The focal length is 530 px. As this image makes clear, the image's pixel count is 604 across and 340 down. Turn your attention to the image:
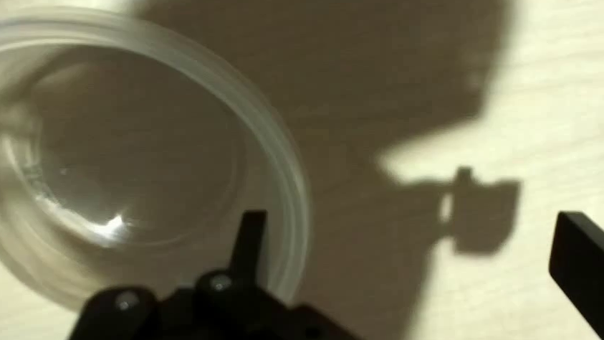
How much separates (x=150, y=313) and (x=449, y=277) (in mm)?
204

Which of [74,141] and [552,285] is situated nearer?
[74,141]

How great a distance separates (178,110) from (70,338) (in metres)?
0.141

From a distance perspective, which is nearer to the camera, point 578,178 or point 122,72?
point 122,72

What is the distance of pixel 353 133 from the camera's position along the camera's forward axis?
0.807 feet

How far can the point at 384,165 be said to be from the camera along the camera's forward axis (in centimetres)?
25.4

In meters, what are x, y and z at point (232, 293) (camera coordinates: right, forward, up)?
(-0.015, 0.117, -0.027)

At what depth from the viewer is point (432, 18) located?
23.1 centimetres

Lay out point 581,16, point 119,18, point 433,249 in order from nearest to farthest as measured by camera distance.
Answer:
point 119,18, point 581,16, point 433,249

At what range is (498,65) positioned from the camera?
243 mm

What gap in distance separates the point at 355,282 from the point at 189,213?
0.094 metres

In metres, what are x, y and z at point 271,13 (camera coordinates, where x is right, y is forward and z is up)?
(-0.013, 0.223, 0.066)

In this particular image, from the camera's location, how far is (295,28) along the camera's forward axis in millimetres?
226

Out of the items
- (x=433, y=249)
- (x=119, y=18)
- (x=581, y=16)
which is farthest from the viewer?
(x=433, y=249)

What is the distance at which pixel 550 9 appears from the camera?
236 millimetres

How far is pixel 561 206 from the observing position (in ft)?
0.895

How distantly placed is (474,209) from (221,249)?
0.425ft

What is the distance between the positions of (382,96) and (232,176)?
78 millimetres

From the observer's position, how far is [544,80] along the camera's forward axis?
24.8 centimetres

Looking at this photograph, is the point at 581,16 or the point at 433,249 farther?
the point at 433,249

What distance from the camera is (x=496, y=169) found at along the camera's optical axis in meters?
0.262

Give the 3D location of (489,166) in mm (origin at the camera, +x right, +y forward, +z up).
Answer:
(93, 261, 2)

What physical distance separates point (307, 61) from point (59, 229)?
137mm
